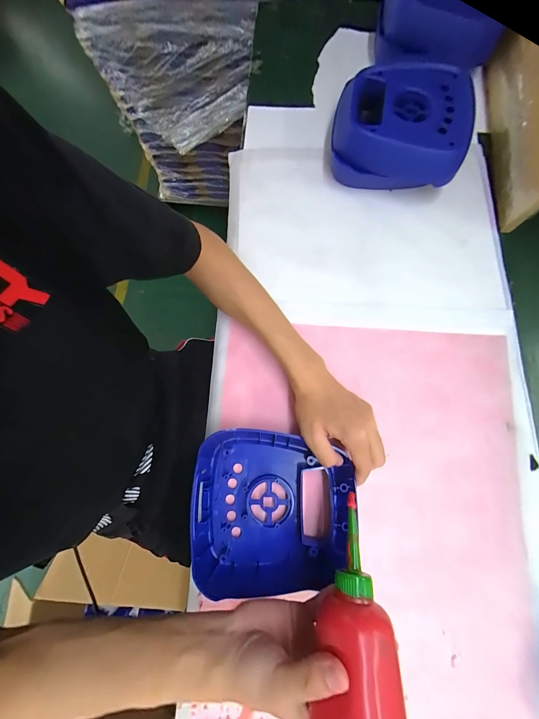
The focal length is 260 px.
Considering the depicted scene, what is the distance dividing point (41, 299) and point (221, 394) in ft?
0.682

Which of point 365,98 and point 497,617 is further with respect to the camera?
point 365,98

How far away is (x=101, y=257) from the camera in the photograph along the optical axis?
9.52 inches

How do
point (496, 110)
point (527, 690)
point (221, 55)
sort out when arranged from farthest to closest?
point (221, 55)
point (496, 110)
point (527, 690)

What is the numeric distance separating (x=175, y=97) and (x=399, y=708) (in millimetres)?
1197

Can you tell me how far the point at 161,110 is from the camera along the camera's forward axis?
0.787 meters

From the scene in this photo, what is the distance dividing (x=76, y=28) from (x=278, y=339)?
3.296ft

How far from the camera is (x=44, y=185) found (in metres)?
0.195

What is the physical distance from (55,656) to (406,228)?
62.3 cm

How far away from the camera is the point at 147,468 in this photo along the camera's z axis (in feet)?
1.344

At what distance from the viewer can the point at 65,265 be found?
9.18 inches

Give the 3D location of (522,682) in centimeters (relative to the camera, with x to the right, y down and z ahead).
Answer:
(26.9, 34.2, 27.4)

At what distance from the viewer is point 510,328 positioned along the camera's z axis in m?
0.352

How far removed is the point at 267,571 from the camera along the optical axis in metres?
0.303

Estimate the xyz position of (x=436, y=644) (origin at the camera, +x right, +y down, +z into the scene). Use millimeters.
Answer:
(188, 319, 291)

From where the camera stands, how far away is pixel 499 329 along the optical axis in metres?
0.352

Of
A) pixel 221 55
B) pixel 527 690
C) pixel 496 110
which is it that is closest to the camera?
pixel 527 690

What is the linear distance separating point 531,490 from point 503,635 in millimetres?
157

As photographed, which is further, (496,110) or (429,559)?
(496,110)

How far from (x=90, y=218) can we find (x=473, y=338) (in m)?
0.458

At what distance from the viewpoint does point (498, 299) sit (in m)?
0.363

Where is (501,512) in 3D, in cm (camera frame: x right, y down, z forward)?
(27.6, 18.2, 30.7)

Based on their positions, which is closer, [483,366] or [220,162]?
[483,366]
